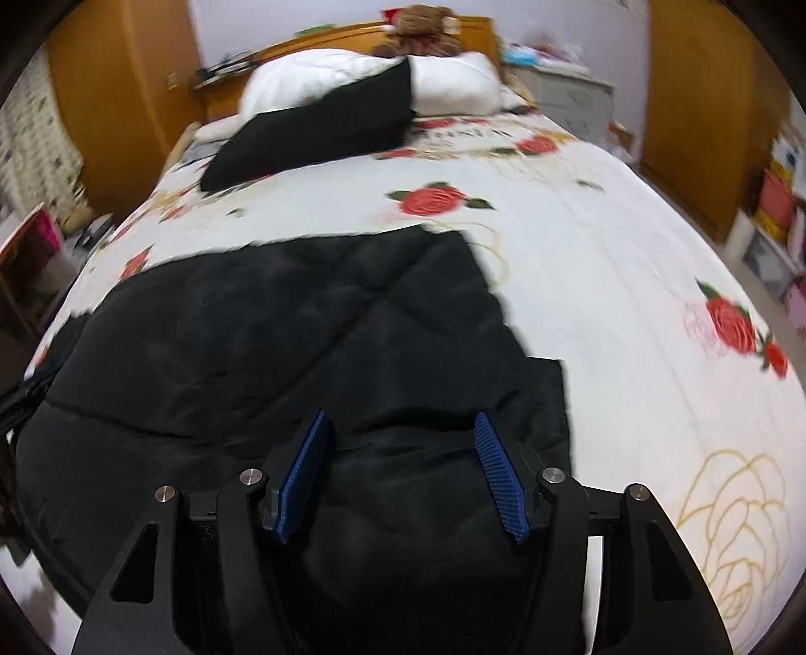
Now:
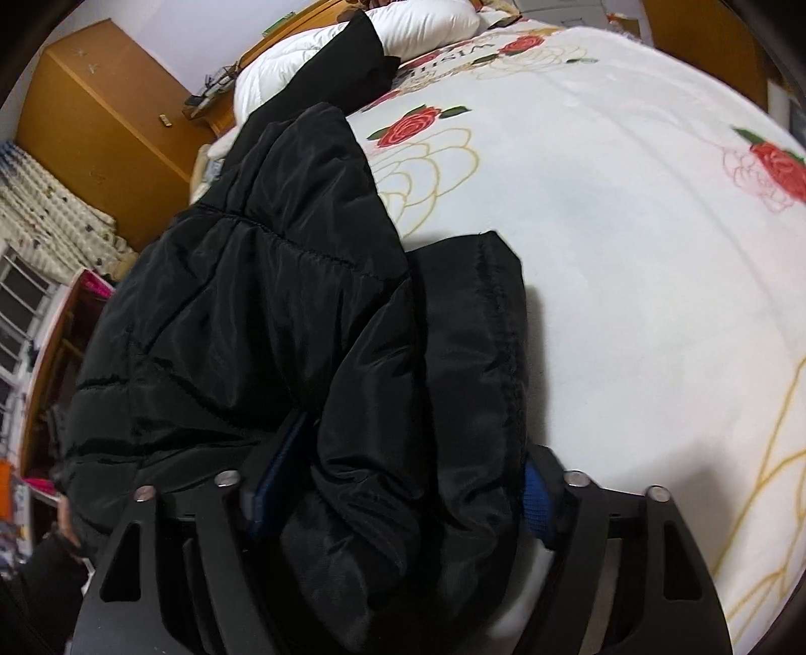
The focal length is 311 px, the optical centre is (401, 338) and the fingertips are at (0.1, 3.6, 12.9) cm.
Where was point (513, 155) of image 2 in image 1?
[535, 275]
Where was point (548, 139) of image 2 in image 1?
[564, 269]
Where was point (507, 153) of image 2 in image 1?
[530, 271]
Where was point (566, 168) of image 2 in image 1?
[578, 302]
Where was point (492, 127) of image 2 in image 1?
[516, 238]
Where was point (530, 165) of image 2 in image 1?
[551, 291]
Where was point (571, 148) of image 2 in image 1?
[581, 284]
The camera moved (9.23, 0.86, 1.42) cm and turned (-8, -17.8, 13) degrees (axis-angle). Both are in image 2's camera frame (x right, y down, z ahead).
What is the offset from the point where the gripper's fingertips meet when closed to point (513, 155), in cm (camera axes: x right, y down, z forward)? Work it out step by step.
Match in image 1: (535, 275)
Lens distortion: noticeable, but triangulation still works here
Without the rotation = (535, 275) rotated by (8, 17.8, -13) degrees = (653, 159)
Shift in x = 653 − 513 = 140 px
Pixels from centre = 653 − 401 = 252 px
Depth = (focal length × move right − pixels from centre × move ahead) ÷ shift = (311 × 9.23 − 252 × 1.42) ÷ 140 = (2870.53 − 357.84) ÷ 140 = 2512.69 ÷ 140 = 17.9 cm
Right of the camera ≈ 7.8 cm
Down from the camera ≈ -12.8 cm
From the fingertips = (right, down, depth) − fingertips = (7.8, -12.8, 17.9) − (0.1, 3.6, 12.9) = (7.7, -16.4, 5.0) cm
Would the fingertips close on that exact spot? no
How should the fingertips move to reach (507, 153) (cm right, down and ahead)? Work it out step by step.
Match in image 1: (530, 271)
Lens distortion: noticeable, but triangulation still works here
Without the rotation = (530, 271) rotated by (8, 17.8, -13) degrees = (645, 156)
Shift in x = 645 − 507 = 138 px
Pixels from centre = 645 − 401 = 244 px
Depth = (focal length × move right − pixels from centre × move ahead) ÷ shift = (311 × 9.23 − 244 × 1.42) ÷ 138 = (2870.53 − 346.48) ÷ 138 = 2524.05 ÷ 138 = 18.3 cm
Right of the camera ≈ 7.6 cm
Down from the camera ≈ -13.1 cm
From the fingertips = (right, down, depth) − fingertips = (7.6, -13.1, 18.3) − (0.1, 3.6, 12.9) = (7.5, -16.7, 5.4) cm
Would the fingertips close on that exact spot? no
